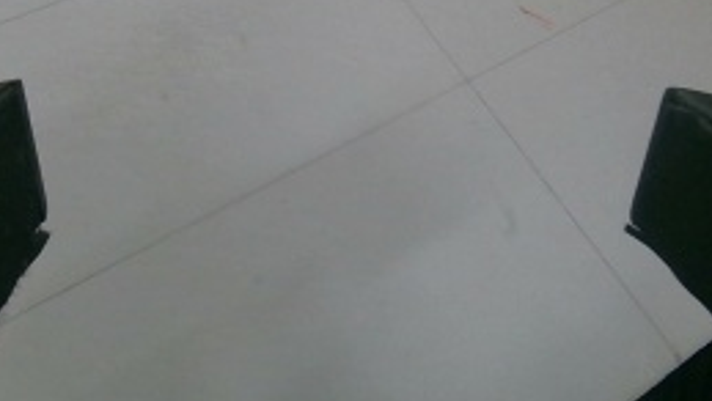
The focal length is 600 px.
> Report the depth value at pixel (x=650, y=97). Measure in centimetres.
22.1cm
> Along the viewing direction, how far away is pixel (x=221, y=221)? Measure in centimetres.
17.6cm
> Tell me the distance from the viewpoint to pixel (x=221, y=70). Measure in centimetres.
19.4cm
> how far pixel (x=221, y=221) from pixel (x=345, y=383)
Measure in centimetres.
5.8cm
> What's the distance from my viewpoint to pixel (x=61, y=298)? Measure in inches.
6.3in
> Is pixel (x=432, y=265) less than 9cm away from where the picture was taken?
no
